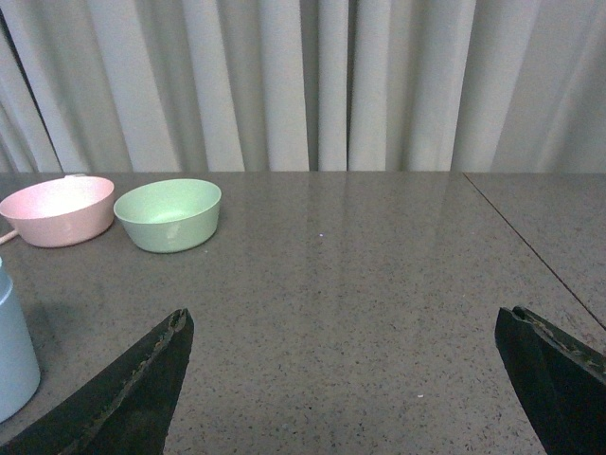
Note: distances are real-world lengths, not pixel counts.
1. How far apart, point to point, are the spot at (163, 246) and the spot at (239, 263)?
3.3 inches.
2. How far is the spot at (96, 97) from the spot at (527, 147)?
27.8 inches.
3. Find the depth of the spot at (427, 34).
20.8 inches.
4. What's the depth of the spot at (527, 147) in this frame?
24.8 inches.
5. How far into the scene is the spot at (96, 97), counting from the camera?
23.0 inches.
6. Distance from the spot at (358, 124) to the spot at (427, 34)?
6.1 inches.
